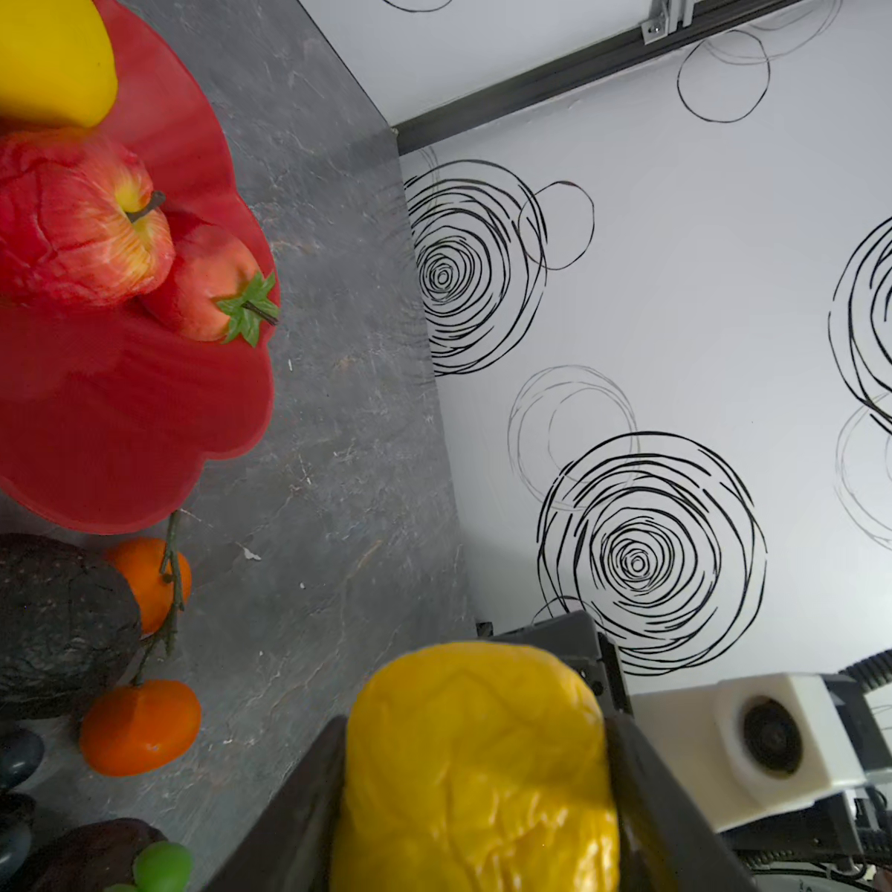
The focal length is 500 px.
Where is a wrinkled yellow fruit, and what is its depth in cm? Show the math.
Position in the image: (480, 806)
Opposite edges: (346, 766), (608, 766)
Apparent size = 608 - 346 = 262 px
Physical size ~ 4.2 cm
Distance from the camera = focal length * physical size / apparent size = 500 * 4.2 / 262 = 8.0 cm
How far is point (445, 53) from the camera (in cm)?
67.6
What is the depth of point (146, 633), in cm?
22.9
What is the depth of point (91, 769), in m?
0.22
